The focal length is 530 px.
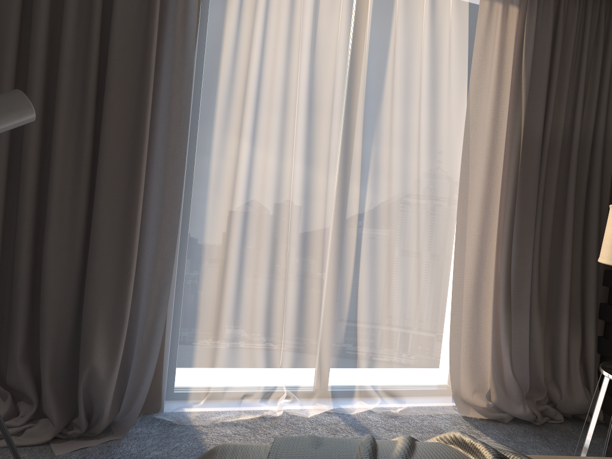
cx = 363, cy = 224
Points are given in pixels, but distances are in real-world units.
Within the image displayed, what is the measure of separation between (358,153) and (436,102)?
0.54 metres

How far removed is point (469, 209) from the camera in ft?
9.67

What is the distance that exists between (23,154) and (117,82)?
1.59 feet

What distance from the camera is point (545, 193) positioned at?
121 inches

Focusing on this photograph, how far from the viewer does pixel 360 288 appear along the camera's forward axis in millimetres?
2862

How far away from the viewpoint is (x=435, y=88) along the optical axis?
286 centimetres

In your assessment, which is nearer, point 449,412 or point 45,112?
point 45,112

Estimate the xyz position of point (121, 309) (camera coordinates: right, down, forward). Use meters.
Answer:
(-1.05, 0.37, 2.28)

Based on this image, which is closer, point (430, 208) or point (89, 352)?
point (89, 352)

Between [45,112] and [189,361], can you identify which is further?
[189,361]

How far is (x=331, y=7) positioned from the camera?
262 cm

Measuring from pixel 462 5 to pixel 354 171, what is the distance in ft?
3.65

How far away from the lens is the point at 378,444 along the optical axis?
1.22 metres

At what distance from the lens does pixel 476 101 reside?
2905 mm

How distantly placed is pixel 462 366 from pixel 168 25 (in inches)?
91.9

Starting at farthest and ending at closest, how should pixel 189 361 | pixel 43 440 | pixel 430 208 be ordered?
1. pixel 430 208
2. pixel 189 361
3. pixel 43 440

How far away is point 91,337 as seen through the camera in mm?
2207

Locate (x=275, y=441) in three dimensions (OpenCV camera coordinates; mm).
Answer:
(-202, 494, 1193)

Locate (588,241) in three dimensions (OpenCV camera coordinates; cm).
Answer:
(134, 10, 314)

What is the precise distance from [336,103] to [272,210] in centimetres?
65

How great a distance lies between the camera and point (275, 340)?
264 cm

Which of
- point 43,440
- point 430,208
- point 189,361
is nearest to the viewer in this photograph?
point 43,440

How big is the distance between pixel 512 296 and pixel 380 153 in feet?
3.68
